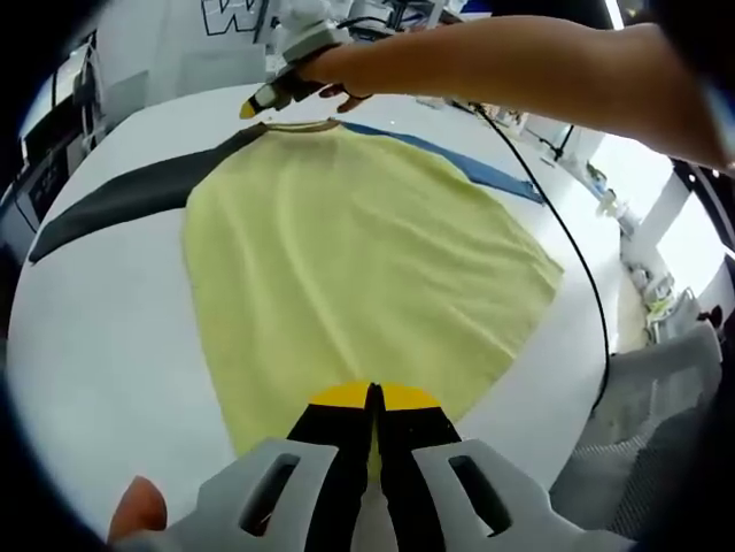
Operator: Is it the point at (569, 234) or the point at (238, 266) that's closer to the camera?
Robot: point at (238, 266)
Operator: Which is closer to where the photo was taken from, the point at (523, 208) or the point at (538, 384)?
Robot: point at (538, 384)
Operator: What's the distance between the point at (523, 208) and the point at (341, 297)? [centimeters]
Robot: 35.4
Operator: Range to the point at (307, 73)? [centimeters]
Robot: 18.7
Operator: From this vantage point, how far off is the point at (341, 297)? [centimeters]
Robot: 15.1
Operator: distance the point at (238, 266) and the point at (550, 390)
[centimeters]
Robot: 25.0
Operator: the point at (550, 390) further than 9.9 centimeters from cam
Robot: Yes
